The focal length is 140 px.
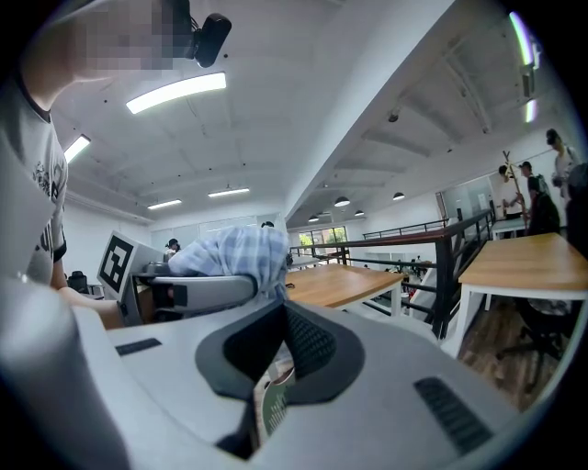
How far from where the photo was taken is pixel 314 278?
1.14 metres

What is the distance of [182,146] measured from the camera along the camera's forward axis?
243.3 centimetres

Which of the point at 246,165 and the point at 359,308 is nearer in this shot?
the point at 359,308

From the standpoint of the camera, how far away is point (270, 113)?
223.3cm

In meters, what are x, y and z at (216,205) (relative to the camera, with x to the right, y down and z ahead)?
(-2.619, -1.065, 4.655)

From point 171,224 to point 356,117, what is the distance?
19.642 ft

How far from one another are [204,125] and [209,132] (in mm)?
231

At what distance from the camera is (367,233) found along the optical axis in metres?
7.09

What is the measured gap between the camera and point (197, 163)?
3234mm

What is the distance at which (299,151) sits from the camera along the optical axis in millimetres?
2721

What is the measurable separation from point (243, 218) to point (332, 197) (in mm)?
4380

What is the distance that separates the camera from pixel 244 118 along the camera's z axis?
224.9cm

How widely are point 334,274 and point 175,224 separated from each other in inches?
219.90

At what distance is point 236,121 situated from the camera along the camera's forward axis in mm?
2268

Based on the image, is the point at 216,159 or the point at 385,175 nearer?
the point at 216,159

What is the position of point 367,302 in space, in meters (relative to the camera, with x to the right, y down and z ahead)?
(0.904, 0.777, 1.370)

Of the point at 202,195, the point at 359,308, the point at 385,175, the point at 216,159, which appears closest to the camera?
the point at 359,308

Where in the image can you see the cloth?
(233,250)
